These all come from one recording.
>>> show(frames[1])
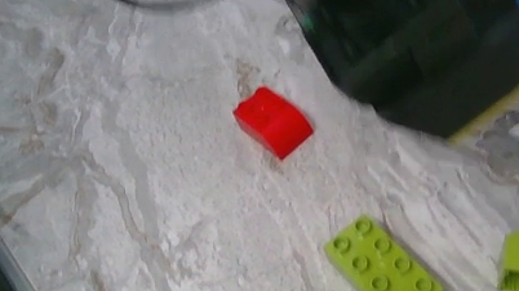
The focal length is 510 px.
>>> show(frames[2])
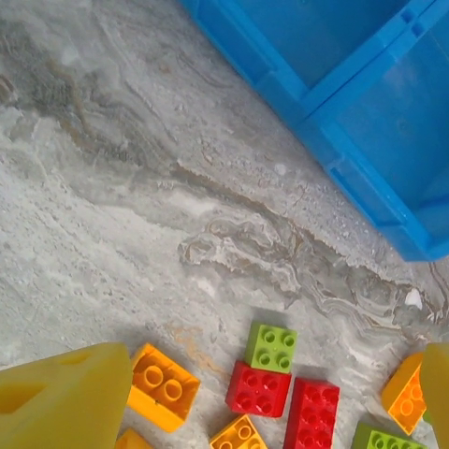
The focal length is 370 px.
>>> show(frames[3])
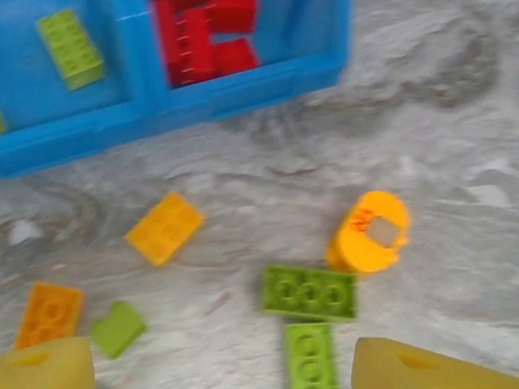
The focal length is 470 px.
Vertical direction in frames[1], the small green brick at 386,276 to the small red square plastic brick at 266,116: up.
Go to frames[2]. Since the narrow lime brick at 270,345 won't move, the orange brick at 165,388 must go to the right in the image to meet it.
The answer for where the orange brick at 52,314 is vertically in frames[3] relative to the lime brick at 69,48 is down.
